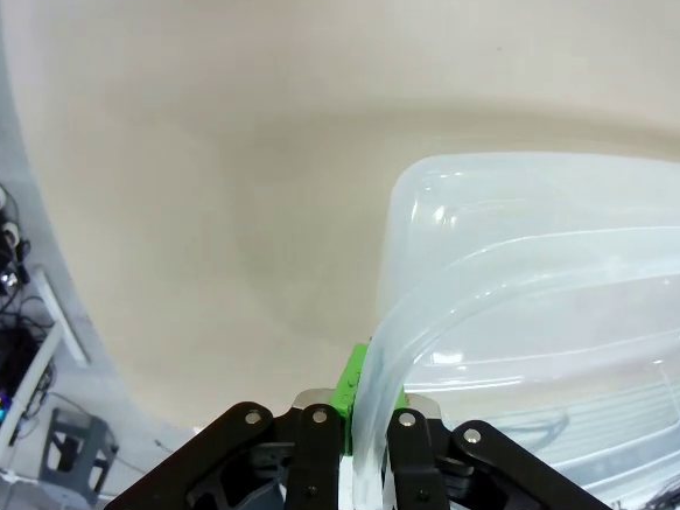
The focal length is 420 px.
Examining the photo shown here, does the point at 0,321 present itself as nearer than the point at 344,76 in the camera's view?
No

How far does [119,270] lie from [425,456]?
200 mm

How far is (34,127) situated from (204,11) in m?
0.11

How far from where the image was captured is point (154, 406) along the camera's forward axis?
0.972 feet

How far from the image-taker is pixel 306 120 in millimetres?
179

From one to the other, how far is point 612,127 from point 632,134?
0.049ft

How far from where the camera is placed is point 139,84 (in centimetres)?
16.3

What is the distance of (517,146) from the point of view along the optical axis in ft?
0.61

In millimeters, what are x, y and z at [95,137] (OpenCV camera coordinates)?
(-118, -57, 176)

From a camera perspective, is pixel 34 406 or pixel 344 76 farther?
pixel 34 406

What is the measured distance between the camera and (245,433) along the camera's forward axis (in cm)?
10.0

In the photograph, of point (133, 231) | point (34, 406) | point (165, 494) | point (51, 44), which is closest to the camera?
point (165, 494)

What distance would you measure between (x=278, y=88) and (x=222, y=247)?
8.8 cm

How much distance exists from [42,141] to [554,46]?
251mm

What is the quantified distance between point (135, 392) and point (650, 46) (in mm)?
399

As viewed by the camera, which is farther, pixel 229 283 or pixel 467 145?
pixel 229 283

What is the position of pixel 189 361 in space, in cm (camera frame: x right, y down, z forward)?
(-10.1, 7.0, 26.5)

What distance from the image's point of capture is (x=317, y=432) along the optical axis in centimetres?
10.2

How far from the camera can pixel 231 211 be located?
203 millimetres

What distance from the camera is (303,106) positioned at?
0.17 m

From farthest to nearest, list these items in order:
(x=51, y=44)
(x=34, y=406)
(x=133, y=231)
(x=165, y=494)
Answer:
(x=34, y=406), (x=133, y=231), (x=51, y=44), (x=165, y=494)

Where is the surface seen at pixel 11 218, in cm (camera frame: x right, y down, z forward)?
(-113.4, -13.4, 114.3)

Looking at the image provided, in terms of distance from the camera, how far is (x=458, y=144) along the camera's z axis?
0.18 metres
